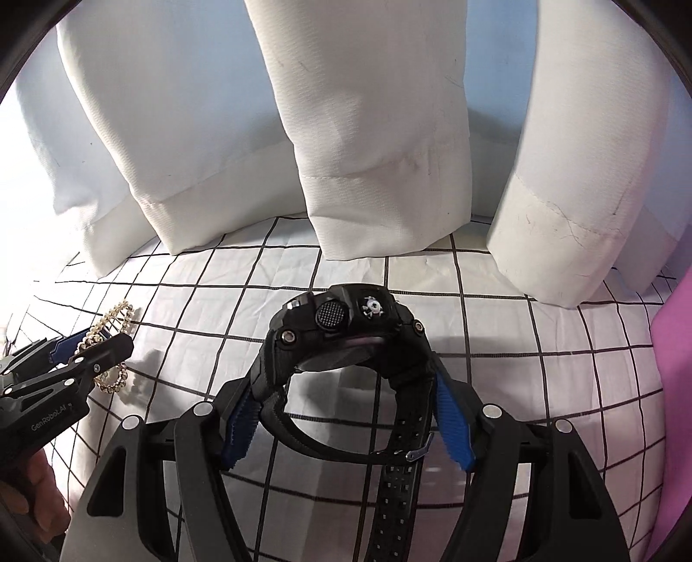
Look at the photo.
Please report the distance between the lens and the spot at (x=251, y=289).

14.7 cm

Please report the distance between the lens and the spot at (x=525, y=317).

11.8 cm

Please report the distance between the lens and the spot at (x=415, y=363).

10.2 cm

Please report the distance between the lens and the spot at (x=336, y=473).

8.6 cm

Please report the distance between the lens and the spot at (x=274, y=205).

17.9 cm

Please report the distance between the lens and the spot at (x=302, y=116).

8.9 cm

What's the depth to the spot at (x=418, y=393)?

9.7 cm

